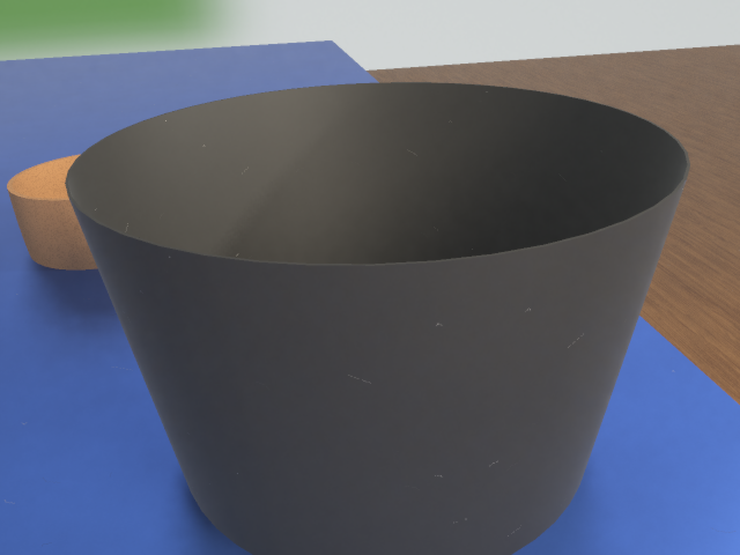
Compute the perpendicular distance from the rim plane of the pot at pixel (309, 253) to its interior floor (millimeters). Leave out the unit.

144

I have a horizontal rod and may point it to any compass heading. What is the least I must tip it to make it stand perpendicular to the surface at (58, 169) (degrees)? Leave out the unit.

0

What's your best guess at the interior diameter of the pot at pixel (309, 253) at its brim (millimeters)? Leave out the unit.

246

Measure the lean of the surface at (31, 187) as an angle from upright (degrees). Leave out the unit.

1

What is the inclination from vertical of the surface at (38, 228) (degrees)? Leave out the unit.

2

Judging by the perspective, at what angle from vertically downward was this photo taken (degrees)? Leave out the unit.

63

